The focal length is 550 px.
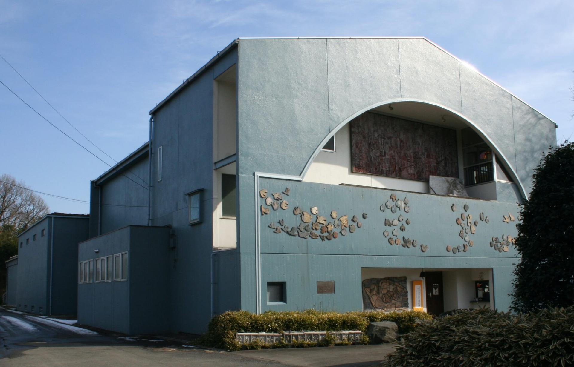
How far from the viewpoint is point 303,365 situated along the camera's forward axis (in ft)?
35.3

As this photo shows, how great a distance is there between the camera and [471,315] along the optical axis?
919cm

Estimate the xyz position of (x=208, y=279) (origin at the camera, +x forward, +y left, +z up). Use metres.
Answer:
(16.44, 2.35, -2.90)

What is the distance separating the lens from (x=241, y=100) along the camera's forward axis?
15688mm

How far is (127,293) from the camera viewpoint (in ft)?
58.9

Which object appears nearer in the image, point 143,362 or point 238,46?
point 143,362

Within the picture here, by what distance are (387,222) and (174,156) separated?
7.77 m

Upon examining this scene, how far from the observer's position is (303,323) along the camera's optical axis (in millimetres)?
14180

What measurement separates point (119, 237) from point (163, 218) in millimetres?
1718

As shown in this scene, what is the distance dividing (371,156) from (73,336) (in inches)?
481

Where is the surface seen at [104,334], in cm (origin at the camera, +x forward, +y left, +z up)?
(1839, 613, -509)

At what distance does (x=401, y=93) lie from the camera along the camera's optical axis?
62.6 ft

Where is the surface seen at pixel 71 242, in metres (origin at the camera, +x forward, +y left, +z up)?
(30.61, 12.04, -3.29)

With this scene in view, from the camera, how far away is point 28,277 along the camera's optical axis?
34844mm

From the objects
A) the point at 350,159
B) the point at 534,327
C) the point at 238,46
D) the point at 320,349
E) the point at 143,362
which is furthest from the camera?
the point at 350,159

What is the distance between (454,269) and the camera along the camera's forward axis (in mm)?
20578

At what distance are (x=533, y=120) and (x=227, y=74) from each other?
45.2 feet

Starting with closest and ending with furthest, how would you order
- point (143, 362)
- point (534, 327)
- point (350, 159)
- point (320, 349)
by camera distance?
point (534, 327), point (143, 362), point (320, 349), point (350, 159)

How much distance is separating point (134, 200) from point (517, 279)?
17.9 metres

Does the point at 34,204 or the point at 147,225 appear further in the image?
the point at 34,204

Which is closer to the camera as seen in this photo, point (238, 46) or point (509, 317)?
point (509, 317)

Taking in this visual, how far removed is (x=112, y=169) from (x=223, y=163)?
12820 mm

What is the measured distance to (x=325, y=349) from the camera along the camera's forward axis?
1341cm
